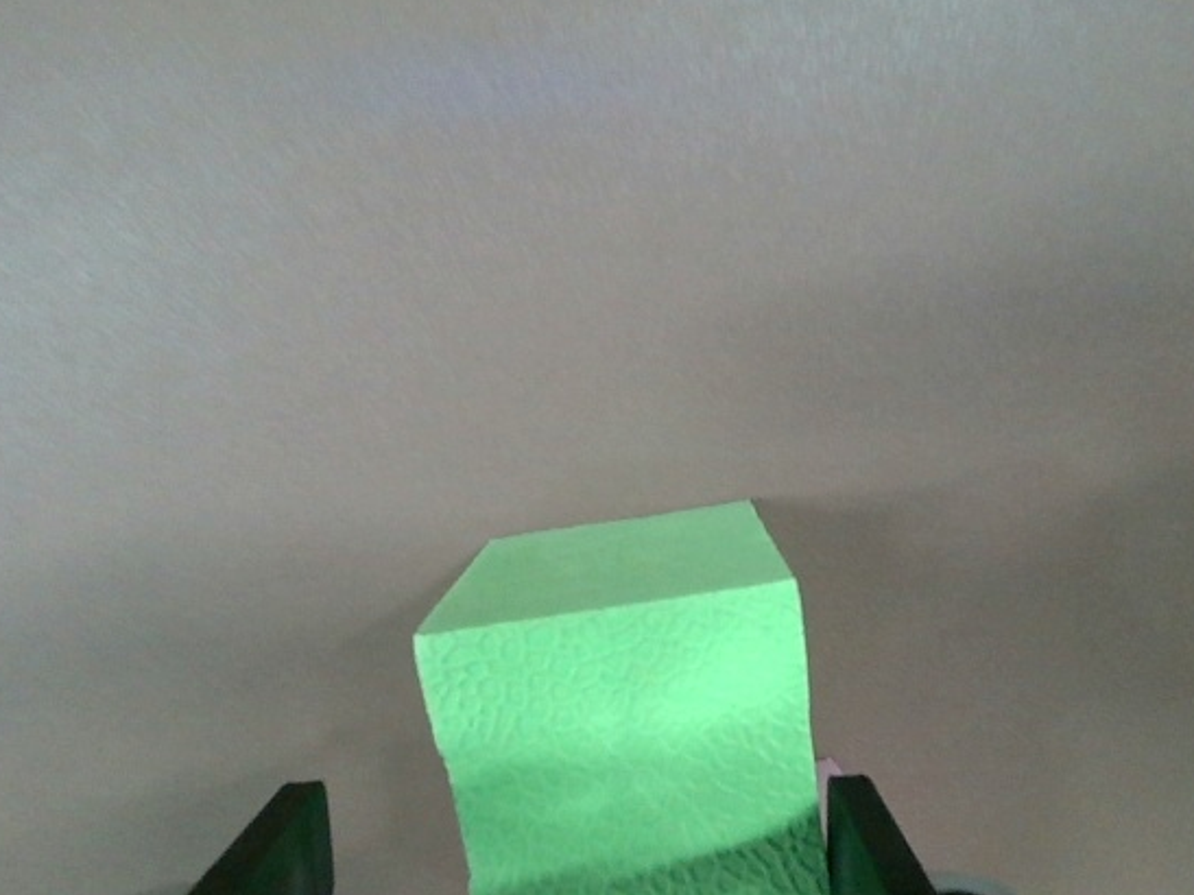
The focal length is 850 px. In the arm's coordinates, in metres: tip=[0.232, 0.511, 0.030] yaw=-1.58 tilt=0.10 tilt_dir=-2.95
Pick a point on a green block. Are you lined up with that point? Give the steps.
Green block: at (627, 732)
Spot straight below the gripper: (582, 789)
Error right in the image ≈ 0.009 m
Error up in the image ≈ 0.028 m
Image right, in the arm's axes = (cos(yaw), sin(yaw)) = (cos(-1.58), sin(-1.58)) = (-0.009, -1.000)
Image up, in the arm's axes = (-sin(yaw), cos(yaw)) = (1.000, -0.009)
Move = error right × image right + error up × image up = 0.009 × (-0.009, -1.000) + 0.028 × (1.000, -0.009) = (0.028, -0.009) m
Target = tip + move = (0.232, 0.511) + (0.028, -0.009) = (0.260, 0.502) m
Length of the move = √(0.028² + (-0.009)²) = 0.029 m
Lined up (within 0.02 m)? 0.029 ≥ 0.02, so no
